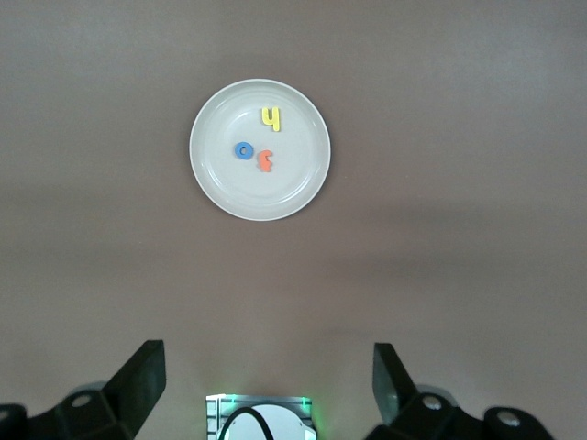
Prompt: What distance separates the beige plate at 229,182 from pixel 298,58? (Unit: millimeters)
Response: Approx. 201 mm.

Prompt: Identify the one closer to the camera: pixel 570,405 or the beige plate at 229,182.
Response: The beige plate at 229,182.

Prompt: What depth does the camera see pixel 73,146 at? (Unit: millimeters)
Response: Approx. 513 mm.

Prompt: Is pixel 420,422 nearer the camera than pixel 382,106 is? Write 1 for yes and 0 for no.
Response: 1

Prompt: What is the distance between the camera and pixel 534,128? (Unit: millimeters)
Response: Approx. 524 mm.

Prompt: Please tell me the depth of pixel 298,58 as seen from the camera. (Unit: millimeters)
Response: Approx. 488 mm.

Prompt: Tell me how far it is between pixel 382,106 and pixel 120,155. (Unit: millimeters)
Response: Approx. 389 mm.

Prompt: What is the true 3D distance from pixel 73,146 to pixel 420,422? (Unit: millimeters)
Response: Approx. 574 mm.

